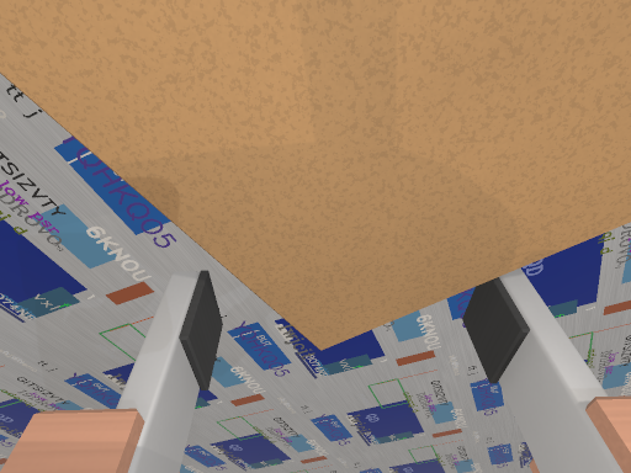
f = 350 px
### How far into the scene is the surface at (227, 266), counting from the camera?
about 3.3 inches

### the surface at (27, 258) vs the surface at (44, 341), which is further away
the surface at (44, 341)

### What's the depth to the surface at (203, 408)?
about 12.7 inches

